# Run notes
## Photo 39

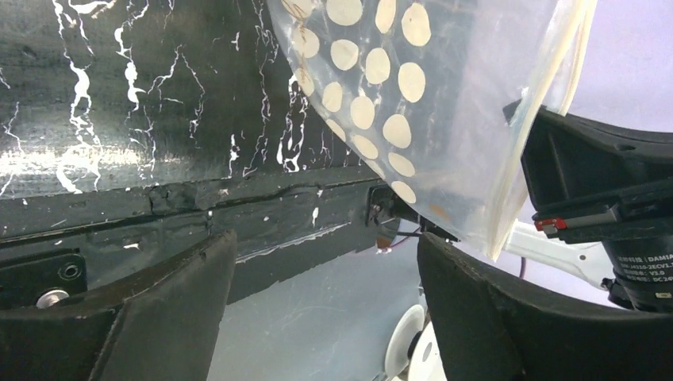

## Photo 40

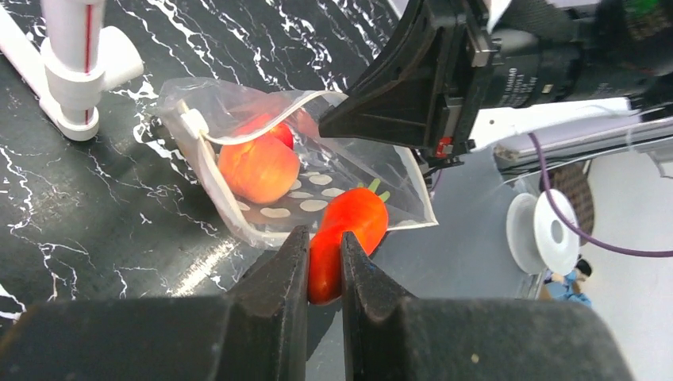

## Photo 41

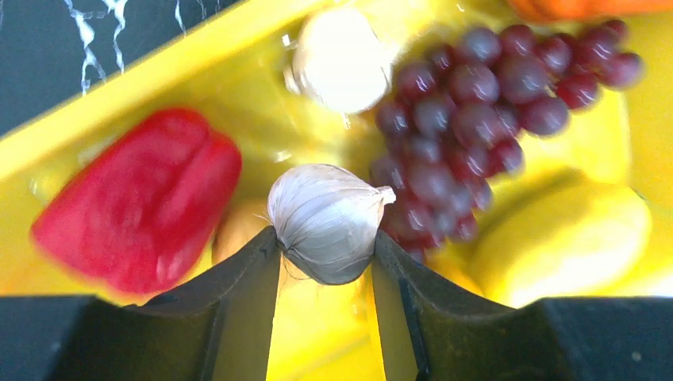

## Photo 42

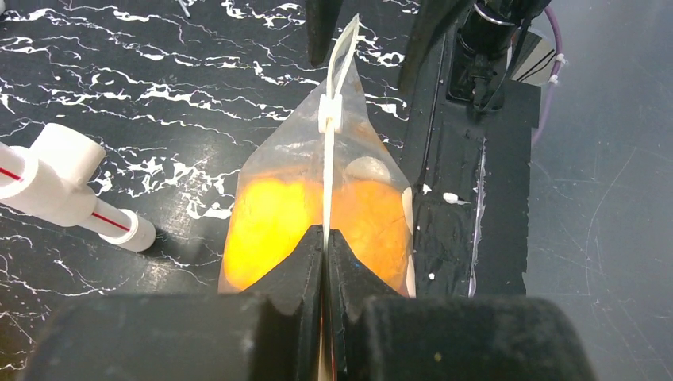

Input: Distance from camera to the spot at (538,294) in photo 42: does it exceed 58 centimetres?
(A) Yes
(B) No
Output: B
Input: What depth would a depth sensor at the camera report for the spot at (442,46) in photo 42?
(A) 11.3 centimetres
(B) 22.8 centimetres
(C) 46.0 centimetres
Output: C
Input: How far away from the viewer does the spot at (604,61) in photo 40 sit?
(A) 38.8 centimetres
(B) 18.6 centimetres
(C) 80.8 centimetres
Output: B
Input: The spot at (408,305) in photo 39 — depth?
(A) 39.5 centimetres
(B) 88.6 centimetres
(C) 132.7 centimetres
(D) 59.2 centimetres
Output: B
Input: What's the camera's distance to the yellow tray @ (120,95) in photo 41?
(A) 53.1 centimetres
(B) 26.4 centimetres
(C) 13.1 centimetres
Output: C
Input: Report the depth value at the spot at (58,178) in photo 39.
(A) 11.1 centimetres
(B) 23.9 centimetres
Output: B
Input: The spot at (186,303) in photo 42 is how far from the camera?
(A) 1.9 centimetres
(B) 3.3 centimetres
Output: B
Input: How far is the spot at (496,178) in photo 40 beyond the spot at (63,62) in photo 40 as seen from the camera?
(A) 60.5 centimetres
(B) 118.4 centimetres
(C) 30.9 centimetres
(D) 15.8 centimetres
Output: A
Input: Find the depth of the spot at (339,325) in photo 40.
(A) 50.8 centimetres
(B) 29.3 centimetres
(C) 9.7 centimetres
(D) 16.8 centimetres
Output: A
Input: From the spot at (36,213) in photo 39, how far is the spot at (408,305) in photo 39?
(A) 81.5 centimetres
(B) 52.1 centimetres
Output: A
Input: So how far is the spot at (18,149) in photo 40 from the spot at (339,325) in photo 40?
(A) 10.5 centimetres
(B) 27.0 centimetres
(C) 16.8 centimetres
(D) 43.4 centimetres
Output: D
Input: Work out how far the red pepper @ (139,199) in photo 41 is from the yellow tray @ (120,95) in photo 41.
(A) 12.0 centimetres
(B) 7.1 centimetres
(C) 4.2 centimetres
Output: C
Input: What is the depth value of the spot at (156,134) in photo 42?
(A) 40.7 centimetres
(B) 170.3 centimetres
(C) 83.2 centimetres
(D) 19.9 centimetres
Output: A
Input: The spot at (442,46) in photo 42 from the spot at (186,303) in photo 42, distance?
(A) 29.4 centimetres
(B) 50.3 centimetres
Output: B
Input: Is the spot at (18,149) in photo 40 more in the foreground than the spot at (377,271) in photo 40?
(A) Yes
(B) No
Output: B
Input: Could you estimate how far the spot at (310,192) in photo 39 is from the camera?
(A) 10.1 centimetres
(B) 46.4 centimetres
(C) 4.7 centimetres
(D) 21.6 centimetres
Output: B
